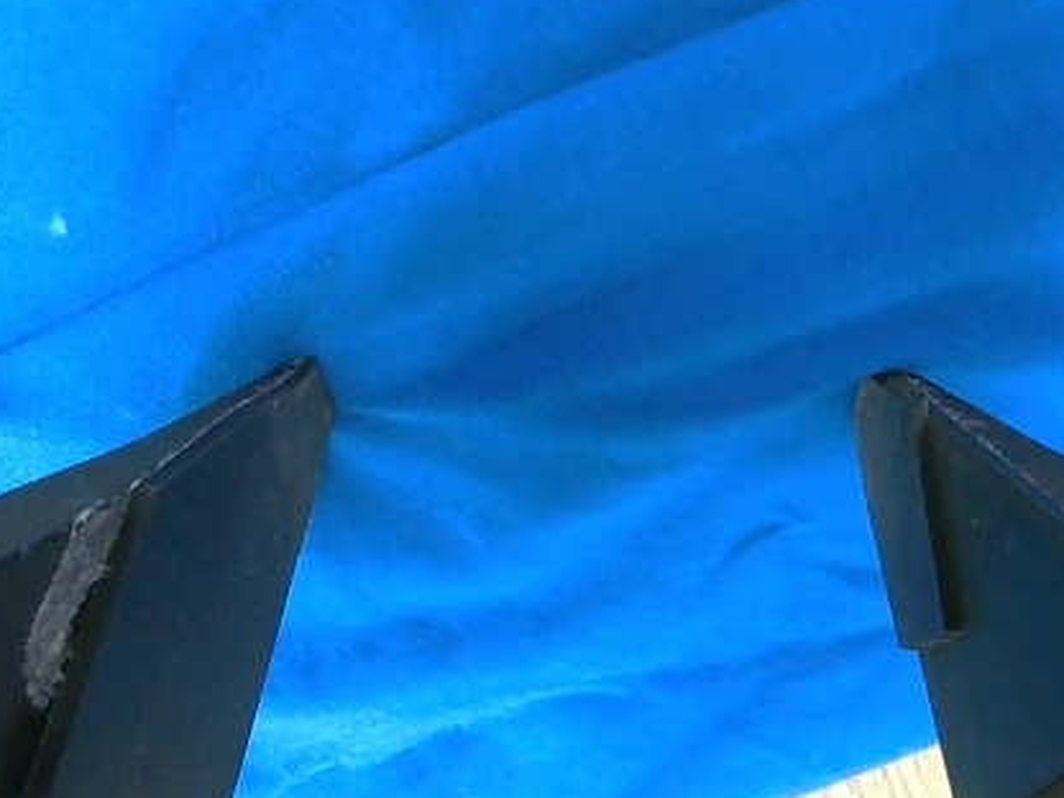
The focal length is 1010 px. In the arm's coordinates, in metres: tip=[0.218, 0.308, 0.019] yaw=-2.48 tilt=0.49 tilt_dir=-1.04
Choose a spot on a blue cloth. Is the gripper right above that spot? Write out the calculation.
Blue cloth: at (615, 57)
Spot straight below the gripper: (586, 393)
Error right in the image ~ 0.004 m
Error up in the image ~ 0.049 m
Image right, in the arm's axes = (cos(yaw), sin(yaw)) = (cos(-2.48), sin(-2.48)) = (-0.789, -0.614)
Image up, in the arm's axes = (-sin(yaw), cos(yaw)) = (0.614, -0.789)
Move = error right * image right + error up * image up = 0.004 * (-0.789, -0.614) + 0.049 * (0.614, -0.789) = (0.027, -0.041) m
New position = tip + move = (0.218, 0.308) + (0.027, -0.041) = (0.245, 0.267) m
Length of the move = sqrt(0.027**2 + (-0.041)**2) = 0.049 m
Lined up (within 0.02 m)? 0.049 >= 0.02, so no
